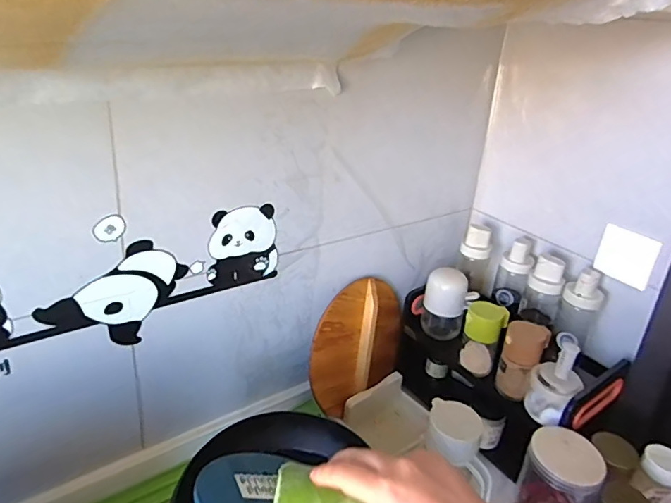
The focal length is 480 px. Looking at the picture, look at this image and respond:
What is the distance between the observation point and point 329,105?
2.398 feet

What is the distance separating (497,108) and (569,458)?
25.22 inches

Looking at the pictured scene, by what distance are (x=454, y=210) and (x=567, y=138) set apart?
0.258m

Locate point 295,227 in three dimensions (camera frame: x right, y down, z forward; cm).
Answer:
(-6.6, -4.1, 80.7)

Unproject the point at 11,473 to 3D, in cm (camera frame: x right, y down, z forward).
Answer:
(-43.7, 29.6, 68.1)

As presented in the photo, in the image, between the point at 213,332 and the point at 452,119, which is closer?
the point at 213,332

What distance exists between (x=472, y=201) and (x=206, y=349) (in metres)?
0.630

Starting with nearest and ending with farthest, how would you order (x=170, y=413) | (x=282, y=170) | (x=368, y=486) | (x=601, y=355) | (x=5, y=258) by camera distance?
(x=368, y=486) < (x=5, y=258) < (x=282, y=170) < (x=170, y=413) < (x=601, y=355)

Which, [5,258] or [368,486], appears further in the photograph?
[5,258]

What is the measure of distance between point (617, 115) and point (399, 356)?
2.023 feet

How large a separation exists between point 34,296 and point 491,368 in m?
0.737

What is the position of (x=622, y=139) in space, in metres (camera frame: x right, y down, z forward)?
(0.487, -0.191, 0.810)

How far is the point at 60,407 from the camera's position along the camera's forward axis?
70.1 cm

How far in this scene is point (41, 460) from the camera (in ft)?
2.319

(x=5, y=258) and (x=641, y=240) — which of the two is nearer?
(x=5, y=258)

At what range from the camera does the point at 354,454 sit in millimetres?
443

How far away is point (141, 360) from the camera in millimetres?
742

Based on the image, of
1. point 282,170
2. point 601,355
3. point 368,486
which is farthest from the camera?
point 601,355

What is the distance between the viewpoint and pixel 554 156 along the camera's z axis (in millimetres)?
924

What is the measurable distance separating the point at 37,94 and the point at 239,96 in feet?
0.773

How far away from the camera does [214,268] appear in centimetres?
74.8

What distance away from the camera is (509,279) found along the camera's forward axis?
980 mm

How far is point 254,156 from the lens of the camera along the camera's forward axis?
2.286 ft
